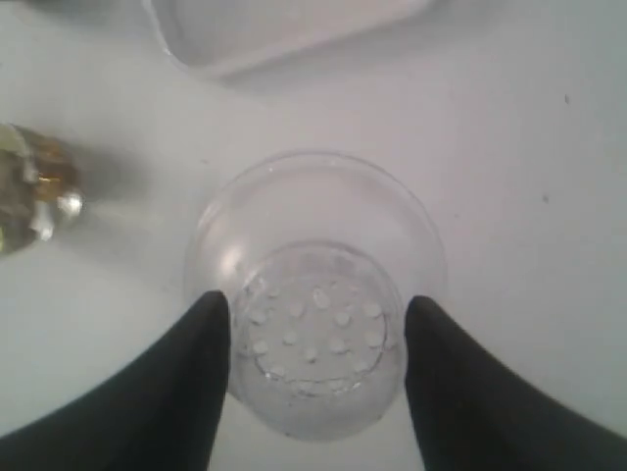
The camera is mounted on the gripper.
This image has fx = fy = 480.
1. Need depth of the surface at (23, 397) from the camera. Measure in metres. Tell me briefly.
0.355 metres or so.
2. How far off is the surface at (242, 150) from the surface at (42, 78)? Measure in metres. Tell me briefly.
The distance is about 0.137 metres.
3. Depth estimate for the surface at (528, 308), please. Measure in metres. Tell me briefly.
0.297 metres from the camera.
